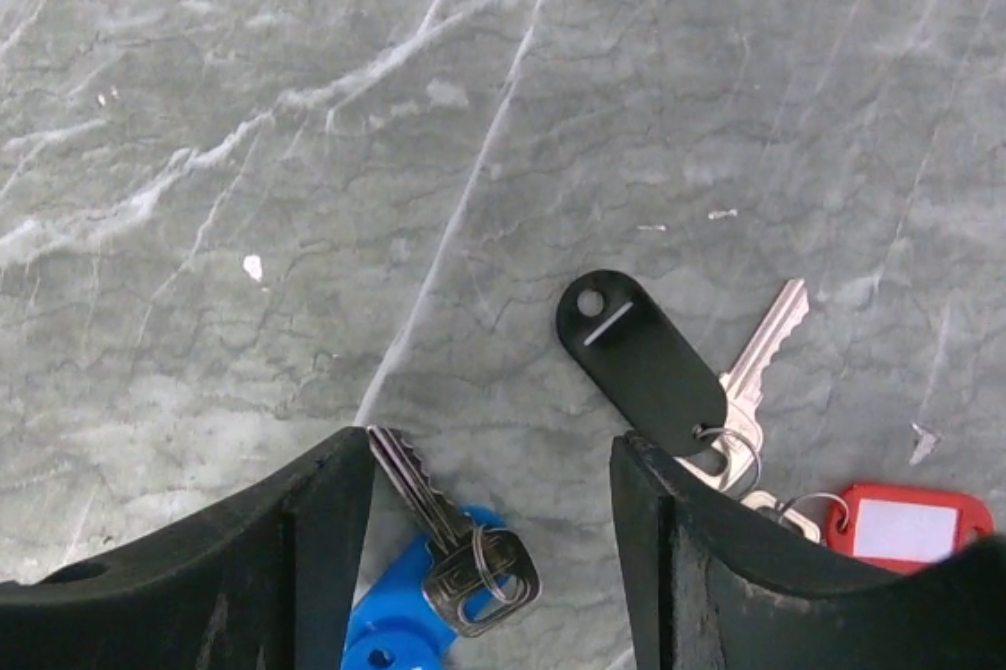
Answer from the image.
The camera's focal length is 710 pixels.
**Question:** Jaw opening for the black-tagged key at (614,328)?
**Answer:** 0.022 metres

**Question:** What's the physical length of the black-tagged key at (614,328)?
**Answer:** Maybe 0.044 metres.

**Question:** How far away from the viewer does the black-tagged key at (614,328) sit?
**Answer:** I'd say 0.157 metres.

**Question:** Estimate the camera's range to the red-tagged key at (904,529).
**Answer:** Approximately 0.173 metres.

